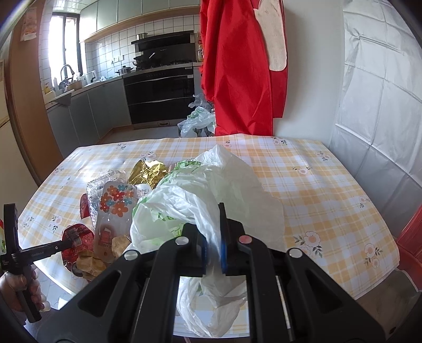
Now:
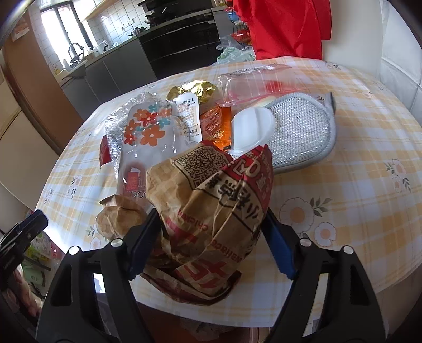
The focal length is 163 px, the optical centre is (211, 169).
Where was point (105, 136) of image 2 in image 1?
[85, 196]
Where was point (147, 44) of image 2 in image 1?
[129, 86]
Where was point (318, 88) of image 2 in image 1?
[254, 171]
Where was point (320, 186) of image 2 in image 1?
hidden
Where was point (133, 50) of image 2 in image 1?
[116, 89]
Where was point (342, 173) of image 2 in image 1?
hidden
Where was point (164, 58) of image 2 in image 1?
[142, 105]
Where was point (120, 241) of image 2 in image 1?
on the gripper
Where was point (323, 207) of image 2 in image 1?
hidden
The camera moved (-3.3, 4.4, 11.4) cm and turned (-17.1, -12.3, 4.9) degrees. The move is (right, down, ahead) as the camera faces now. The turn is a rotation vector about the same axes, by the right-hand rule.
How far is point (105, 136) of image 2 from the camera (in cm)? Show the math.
In image 1: (85, 196)
Lens distortion: too large to triangulate
Depth ≈ 25.0 cm
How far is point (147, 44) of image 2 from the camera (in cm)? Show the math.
In image 1: (129, 86)
Lens distortion: too large to triangulate
Depth ≈ 136.1 cm
